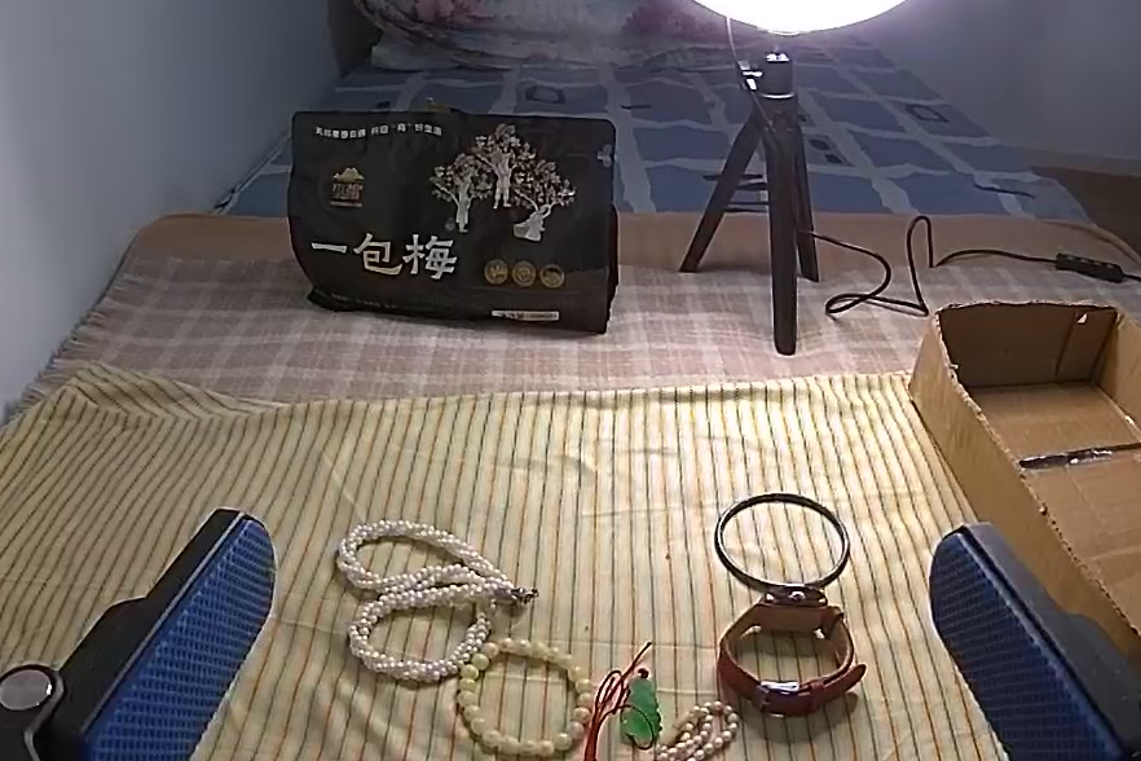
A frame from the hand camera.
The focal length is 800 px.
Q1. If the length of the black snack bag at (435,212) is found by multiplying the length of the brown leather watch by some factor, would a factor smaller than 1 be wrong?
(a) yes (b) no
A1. a

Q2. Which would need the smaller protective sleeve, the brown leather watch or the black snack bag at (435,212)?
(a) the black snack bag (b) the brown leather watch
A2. b

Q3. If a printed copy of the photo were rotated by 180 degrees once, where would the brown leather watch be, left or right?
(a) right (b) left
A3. b

